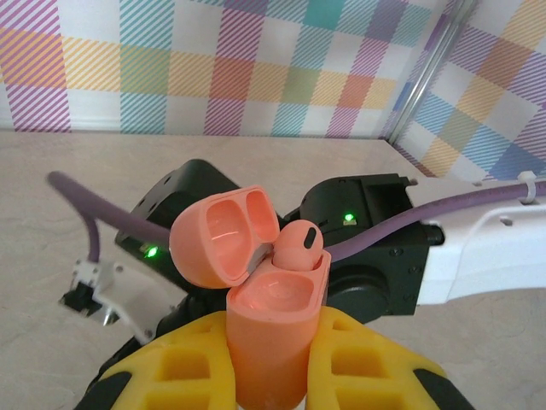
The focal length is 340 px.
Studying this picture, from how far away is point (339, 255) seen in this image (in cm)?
16.1

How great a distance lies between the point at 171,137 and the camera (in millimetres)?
701

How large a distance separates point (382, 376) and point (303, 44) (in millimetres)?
771

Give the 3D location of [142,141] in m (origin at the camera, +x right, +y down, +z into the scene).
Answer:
(-0.248, -0.128, 0.662)

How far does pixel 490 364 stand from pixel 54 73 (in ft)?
2.683

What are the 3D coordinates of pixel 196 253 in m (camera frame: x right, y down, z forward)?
(-0.015, 0.010, 0.070)

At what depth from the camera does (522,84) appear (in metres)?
0.747

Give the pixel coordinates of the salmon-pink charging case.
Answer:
(271, 312)

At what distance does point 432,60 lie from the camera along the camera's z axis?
898 millimetres

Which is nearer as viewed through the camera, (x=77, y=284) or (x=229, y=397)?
(x=229, y=397)

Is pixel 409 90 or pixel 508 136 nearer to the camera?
pixel 508 136

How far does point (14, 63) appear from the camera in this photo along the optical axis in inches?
21.00

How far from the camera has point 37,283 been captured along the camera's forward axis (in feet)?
1.257

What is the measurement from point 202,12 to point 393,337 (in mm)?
624

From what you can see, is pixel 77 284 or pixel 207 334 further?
pixel 77 284

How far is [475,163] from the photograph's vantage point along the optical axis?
85.0cm

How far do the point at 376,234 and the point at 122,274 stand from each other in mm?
198

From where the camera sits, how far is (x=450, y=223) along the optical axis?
0.555 ft
